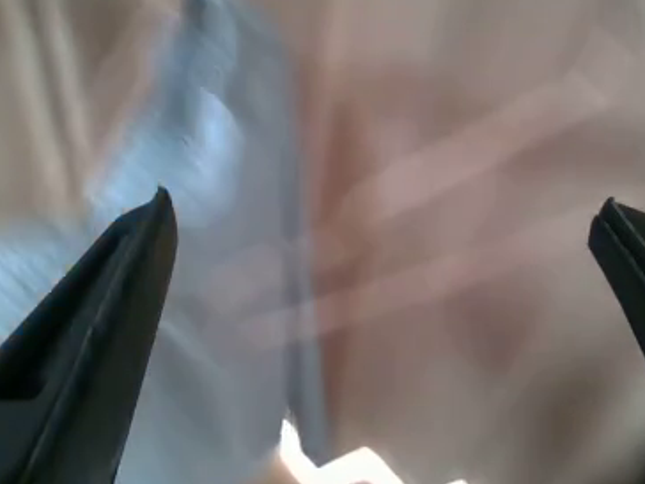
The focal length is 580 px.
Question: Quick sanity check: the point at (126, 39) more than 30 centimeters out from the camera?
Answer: yes

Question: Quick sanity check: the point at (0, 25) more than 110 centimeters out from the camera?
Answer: no

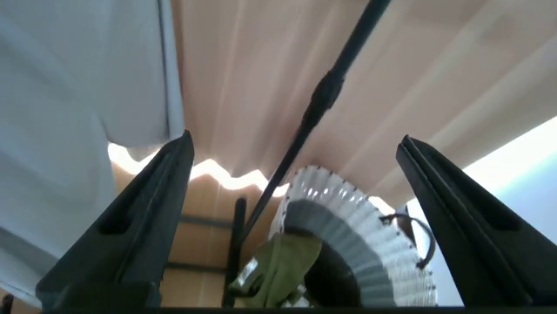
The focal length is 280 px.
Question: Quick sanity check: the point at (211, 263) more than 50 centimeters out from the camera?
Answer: yes

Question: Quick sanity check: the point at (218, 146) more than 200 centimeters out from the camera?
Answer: no

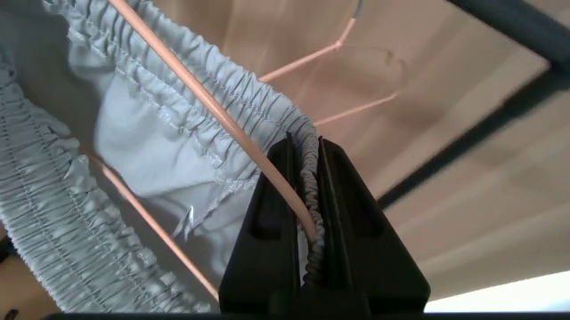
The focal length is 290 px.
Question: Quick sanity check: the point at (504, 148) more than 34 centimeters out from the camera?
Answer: yes

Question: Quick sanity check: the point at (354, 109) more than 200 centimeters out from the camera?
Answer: no

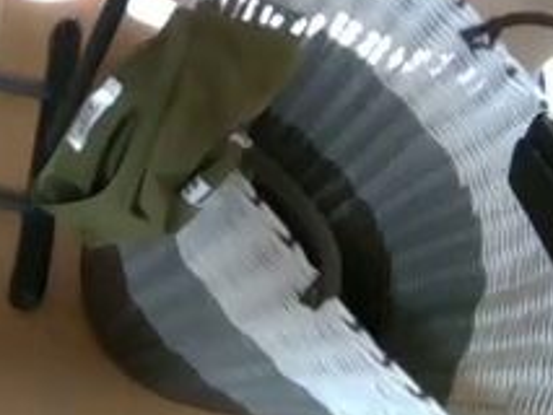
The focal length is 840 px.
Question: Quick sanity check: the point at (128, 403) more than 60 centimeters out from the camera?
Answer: yes

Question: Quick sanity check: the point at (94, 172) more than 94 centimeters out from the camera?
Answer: no

